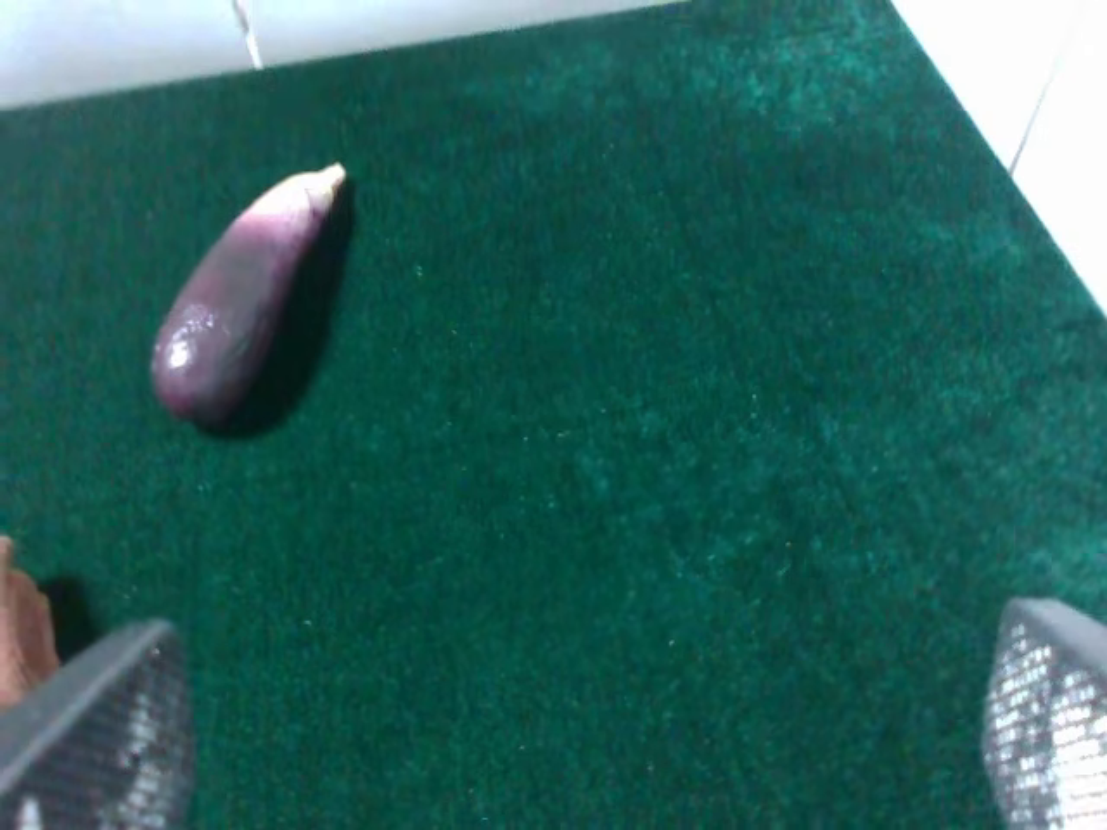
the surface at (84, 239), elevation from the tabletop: 0.0 centimetres.
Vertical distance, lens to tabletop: 37.8 centimetres.
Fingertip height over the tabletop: 26.3 centimetres.
